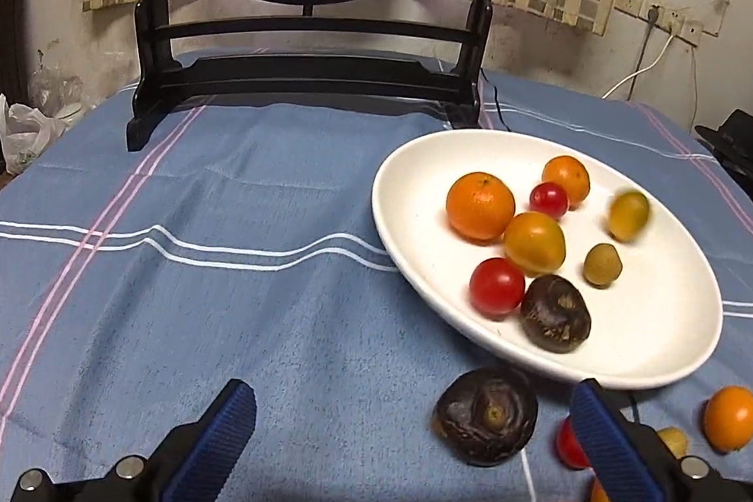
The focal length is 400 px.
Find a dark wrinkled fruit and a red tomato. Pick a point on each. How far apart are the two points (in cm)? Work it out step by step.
Dark wrinkled fruit: at (484, 414), depth ≈ 15.9 cm
Red tomato: at (495, 284), depth ≈ 19.7 cm
Offset in the image plane ≈ 5.5 cm
Depth offset = 19.7 - 15.9 = 3.8 cm
Total distance = √(offset in the image plane² + depth offset²) = √(5.5² + 3.8²) = 6.7 cm
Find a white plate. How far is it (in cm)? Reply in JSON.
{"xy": [658, 320], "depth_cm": 23.6}
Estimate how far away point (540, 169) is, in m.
0.336
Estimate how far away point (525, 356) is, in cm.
16.3
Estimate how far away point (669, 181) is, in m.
0.419
